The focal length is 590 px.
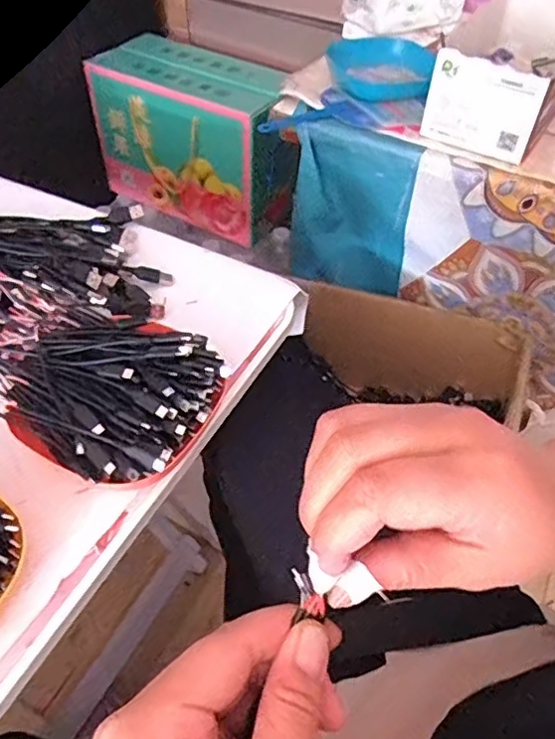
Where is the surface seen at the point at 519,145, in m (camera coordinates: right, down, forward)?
(0.260, -0.241, 0.634)

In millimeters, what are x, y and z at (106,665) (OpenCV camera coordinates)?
(-233, 404, 808)

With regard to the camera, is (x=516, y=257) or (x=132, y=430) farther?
(x=516, y=257)

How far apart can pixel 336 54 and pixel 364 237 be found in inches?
9.25

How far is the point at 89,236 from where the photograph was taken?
1.765 ft

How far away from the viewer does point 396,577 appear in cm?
21.1

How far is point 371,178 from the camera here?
0.714 metres

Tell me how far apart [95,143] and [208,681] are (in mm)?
1030

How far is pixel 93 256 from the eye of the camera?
51.6cm

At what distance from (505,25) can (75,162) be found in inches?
27.58

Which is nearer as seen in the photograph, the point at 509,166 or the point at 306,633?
the point at 306,633

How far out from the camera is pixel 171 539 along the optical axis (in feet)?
2.821

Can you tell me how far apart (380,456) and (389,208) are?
594 mm

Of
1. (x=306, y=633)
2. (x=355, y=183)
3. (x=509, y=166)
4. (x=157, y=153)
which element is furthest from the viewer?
(x=157, y=153)

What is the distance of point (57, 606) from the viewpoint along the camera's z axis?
0.355m

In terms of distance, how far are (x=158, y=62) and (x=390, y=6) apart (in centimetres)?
38.1

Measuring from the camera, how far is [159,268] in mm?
553

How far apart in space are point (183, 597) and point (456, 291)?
0.574 metres

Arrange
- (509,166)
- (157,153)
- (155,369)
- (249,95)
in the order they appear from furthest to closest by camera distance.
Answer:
1. (157,153)
2. (249,95)
3. (509,166)
4. (155,369)

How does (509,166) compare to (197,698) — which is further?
(509,166)

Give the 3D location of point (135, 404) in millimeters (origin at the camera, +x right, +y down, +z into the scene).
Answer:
(-92, 23, 384)

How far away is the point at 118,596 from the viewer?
2.770 ft

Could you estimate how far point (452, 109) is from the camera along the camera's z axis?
64.6 cm
